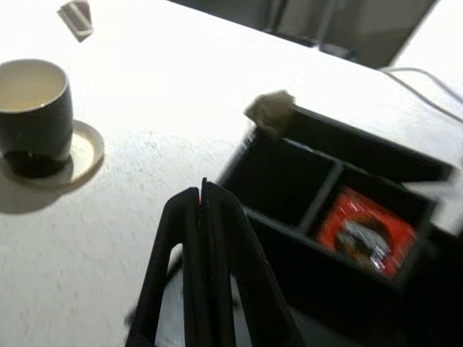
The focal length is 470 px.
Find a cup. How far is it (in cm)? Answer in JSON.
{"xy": [23, 87], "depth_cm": 47.6}
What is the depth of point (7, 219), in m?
0.451
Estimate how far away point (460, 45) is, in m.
0.662
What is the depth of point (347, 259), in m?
0.349
